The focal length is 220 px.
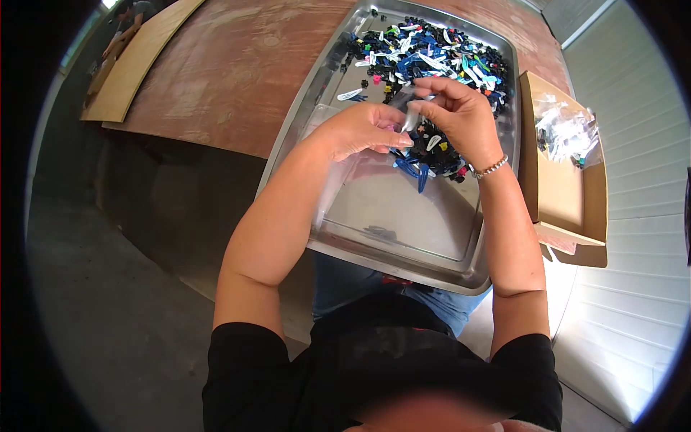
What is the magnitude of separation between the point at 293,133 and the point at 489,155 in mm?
288

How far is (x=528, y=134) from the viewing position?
0.974 feet

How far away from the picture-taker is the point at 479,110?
0.641 feet

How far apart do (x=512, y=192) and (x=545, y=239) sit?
251 mm

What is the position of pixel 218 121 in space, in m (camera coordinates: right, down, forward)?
(-0.307, -0.200, 0.359)

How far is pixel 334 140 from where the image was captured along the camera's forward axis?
0.819 feet

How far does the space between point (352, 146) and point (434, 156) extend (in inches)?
5.84

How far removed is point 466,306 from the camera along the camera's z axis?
1.517 ft

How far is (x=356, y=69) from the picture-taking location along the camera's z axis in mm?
364

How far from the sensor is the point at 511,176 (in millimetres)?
218

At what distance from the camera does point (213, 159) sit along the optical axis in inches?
41.42

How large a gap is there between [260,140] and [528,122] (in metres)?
0.493

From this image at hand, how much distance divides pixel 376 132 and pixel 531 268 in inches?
10.80

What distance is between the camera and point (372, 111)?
0.264m

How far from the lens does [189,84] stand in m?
0.369

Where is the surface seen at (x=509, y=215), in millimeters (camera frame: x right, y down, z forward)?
(174, -1, 224)

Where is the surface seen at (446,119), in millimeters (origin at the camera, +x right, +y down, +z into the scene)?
(90, -106, 215)

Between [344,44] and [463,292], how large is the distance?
20.03 inches
